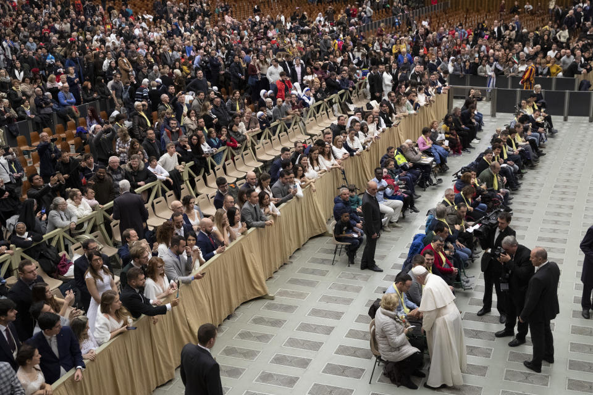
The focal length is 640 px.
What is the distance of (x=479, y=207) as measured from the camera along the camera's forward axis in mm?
12180

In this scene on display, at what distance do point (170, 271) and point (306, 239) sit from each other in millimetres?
4336

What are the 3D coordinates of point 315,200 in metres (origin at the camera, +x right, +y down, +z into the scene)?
(0.36, 0.07, 12.40)

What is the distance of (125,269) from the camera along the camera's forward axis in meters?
8.04

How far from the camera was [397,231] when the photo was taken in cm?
1282

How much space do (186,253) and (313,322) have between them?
7.32ft

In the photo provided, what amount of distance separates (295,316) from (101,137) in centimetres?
626

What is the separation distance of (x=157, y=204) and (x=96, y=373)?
18.4 feet

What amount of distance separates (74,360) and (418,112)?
13880 millimetres

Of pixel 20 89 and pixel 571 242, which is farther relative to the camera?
pixel 20 89

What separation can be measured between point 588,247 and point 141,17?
21597 millimetres

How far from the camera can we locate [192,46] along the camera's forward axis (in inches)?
837

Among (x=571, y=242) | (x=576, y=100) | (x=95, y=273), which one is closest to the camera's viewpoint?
(x=95, y=273)

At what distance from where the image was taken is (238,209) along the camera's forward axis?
10.0m

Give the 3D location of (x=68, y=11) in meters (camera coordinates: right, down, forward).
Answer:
(-8.59, -7.03, 24.31)

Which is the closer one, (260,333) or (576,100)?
(260,333)

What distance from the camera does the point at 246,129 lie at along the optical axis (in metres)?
15.5

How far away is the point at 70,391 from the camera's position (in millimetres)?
6539

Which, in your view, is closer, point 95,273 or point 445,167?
point 95,273

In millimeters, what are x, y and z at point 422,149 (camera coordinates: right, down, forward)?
(3050, -1177, 15633)

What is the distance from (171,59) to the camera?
19.7m

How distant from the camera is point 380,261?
11.5 m

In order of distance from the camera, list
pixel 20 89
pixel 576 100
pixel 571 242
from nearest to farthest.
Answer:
pixel 571 242, pixel 20 89, pixel 576 100
